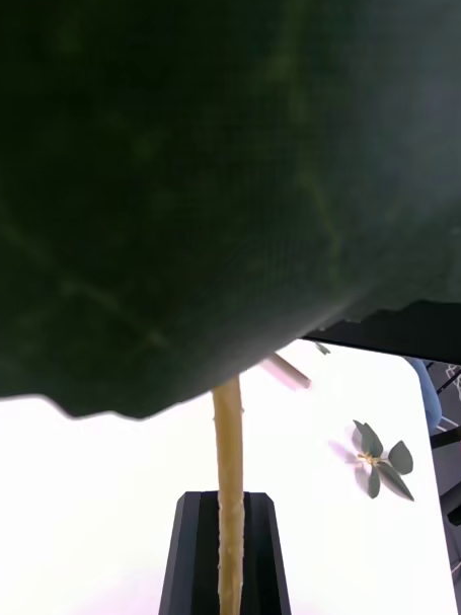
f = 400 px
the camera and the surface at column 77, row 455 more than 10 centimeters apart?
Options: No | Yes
Yes

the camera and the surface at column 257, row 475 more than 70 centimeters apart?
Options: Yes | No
No

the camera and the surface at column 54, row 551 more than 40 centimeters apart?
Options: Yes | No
No

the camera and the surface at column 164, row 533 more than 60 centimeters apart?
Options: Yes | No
No

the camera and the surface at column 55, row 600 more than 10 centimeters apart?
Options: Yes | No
Yes

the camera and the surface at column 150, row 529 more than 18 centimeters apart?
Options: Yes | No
Yes

